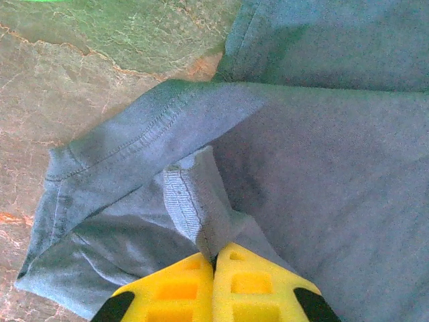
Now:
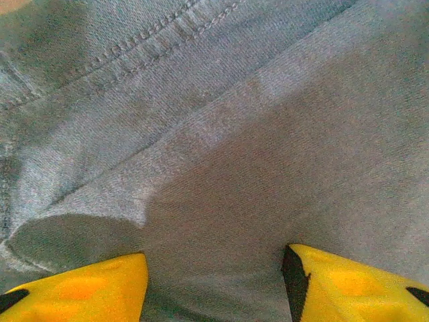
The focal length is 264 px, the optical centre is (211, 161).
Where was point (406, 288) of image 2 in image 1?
on the gripper
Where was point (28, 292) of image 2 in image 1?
on the gripper
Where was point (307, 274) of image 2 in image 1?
on the gripper
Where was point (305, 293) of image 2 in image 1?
on the gripper
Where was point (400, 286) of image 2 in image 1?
on the gripper
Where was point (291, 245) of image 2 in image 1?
on the gripper
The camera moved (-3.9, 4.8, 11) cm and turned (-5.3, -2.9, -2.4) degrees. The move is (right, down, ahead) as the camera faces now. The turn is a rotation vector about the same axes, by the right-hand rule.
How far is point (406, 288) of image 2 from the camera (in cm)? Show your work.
In image 1: it moves with the camera, so can't triangulate
Depth ~ 6.2 cm
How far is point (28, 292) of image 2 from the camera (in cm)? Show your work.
In image 1: it moves with the camera, so can't triangulate
Depth ~ 6.5 cm
